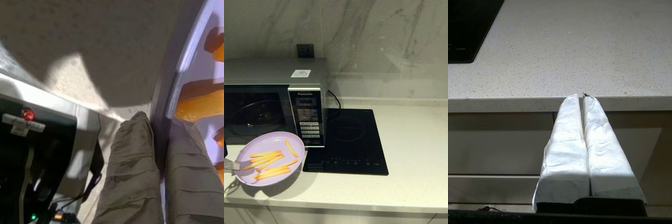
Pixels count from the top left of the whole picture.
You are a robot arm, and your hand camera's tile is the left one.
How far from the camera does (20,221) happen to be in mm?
918

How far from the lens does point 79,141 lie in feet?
3.356

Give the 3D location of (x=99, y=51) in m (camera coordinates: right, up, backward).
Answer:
(-0.007, 0.035, -0.232)

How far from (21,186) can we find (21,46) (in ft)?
2.688

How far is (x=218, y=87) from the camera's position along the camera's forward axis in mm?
151

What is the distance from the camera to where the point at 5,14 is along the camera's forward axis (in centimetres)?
19.5

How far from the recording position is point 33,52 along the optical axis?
21.0cm

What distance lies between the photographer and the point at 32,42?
0.682 ft

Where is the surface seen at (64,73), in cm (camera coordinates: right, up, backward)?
(-2.7, 2.1, -22.6)

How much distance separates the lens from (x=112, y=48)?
0.236 m

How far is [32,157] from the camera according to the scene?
994 mm

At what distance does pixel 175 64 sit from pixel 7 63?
117mm

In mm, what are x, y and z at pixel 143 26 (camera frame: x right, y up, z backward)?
(19, 51, -241)

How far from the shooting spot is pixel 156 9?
9.46 inches
